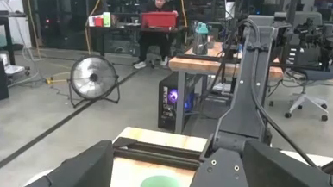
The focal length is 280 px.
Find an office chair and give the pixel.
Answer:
(313, 73)

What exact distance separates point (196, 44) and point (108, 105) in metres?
1.624

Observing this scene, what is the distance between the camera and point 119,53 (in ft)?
15.737

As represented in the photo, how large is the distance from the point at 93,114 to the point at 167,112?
0.981 metres

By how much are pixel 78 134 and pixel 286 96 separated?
2546 millimetres

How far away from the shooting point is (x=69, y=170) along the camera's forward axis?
7.4 centimetres

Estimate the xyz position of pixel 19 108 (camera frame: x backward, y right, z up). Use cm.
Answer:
(-322.4, -173.5, -17.3)

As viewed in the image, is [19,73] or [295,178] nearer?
[295,178]

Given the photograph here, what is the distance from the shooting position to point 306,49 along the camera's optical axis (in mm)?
2080

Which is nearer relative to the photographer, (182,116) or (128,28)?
(182,116)

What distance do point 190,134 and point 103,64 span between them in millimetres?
1523

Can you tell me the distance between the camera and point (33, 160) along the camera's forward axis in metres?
2.226

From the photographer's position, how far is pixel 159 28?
156.03 inches

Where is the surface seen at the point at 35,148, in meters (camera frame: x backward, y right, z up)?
(-2.398, -1.150, -0.486)

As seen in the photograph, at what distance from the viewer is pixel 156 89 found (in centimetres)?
395.8

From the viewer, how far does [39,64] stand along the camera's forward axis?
15.707 feet

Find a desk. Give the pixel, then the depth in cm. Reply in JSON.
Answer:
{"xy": [205, 64], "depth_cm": 189.4}

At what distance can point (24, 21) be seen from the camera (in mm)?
4638

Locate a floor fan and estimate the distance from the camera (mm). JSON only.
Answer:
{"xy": [92, 77], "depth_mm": 3280}

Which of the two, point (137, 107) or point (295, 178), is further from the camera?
point (137, 107)
